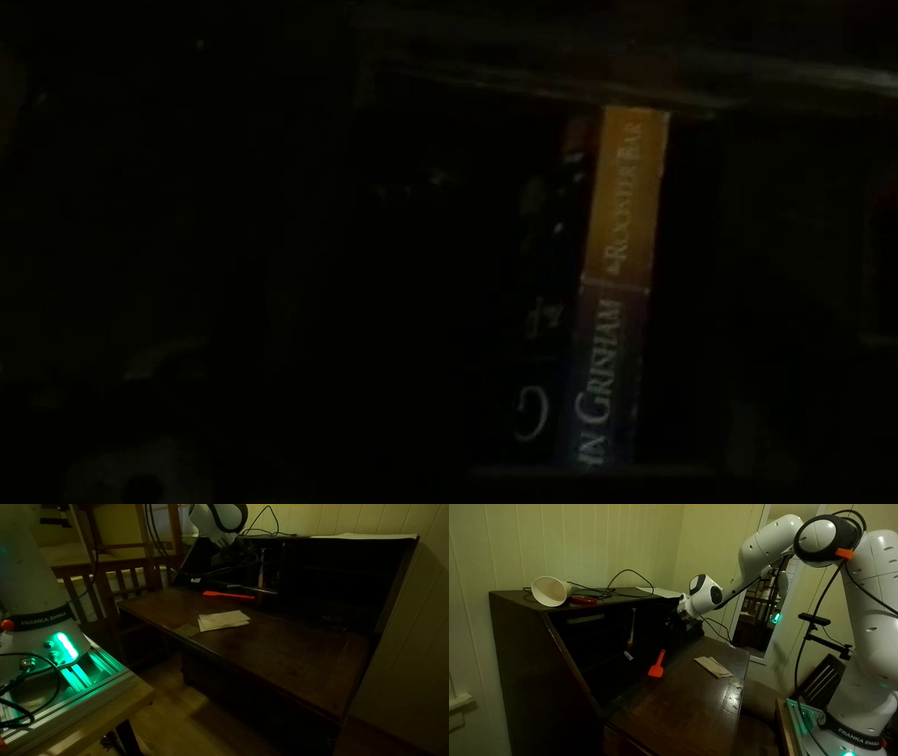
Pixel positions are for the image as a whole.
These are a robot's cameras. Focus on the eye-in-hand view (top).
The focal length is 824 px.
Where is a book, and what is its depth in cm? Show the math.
Pixel: (619, 276)
Edges: (513, 280), (646, 294)
Apparent size = √((646 - 513)² + (294 - 280)²) = 134 px
Actual size ≈ 5.4 cm
Depth = focal length × actual size / apparent size = 824 × 5.4 / 134 = 33.2 cm
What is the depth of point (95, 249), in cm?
22.6
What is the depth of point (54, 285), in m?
0.215
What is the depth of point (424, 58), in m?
0.329
